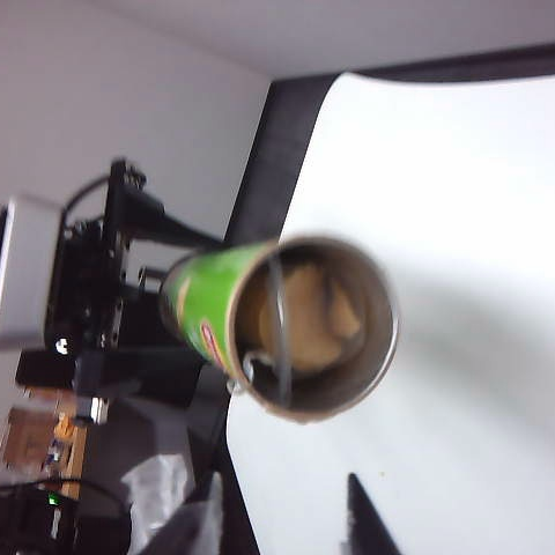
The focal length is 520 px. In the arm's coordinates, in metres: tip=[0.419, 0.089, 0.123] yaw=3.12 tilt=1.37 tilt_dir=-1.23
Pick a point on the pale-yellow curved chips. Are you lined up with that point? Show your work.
Pale-yellow curved chips: pixel (313, 318)
Spot straight below the gripper: right of the image
Gap right in the image ≈ -0.070 m
Gap up in the image ≈ 0.082 m
Image right, in the arm's axes = (cos(yaw), sin(yaw)) = (cos(3.12), sin(3.12)) = (-1.000, 0.022)
Image up, in the arm's axes = (-sin(yaw), cos(yaw)) = (-0.022, -1.000)
Move = gap right × image right + gap up × image up = -0.070 × (-1.000, 0.022) + 0.082 × (-0.022, -1.000) = (0.068, -0.084) m
Goal = tip + move = (0.419, 0.089) + (0.068, -0.084) = (0.487, 0.005) m
Length of the move = √(0.068² + (-0.084)²) = 0.108 m
Lined up (within 0.02 m)? 0.108 ≥ 0.02, so no
